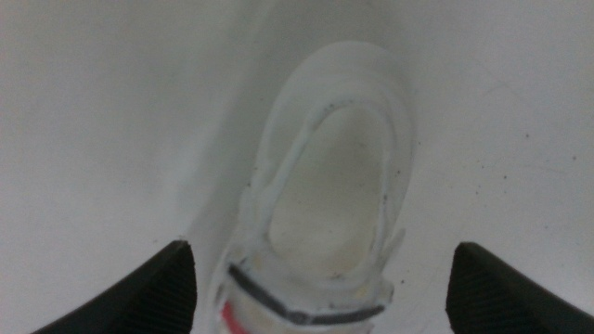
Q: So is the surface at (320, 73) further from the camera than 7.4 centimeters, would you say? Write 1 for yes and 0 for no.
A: 1
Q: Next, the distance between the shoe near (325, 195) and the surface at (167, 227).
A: 5.8 centimeters
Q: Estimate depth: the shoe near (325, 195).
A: 14.5 centimeters
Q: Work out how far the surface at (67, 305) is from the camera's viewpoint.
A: 15.9 centimeters
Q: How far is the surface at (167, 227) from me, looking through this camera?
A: 15.2 centimeters
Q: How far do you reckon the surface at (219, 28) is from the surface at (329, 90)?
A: 4.2 centimeters
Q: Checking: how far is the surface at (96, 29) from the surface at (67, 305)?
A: 10.2 centimeters
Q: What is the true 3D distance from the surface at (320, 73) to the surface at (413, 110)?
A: 3.3 centimeters
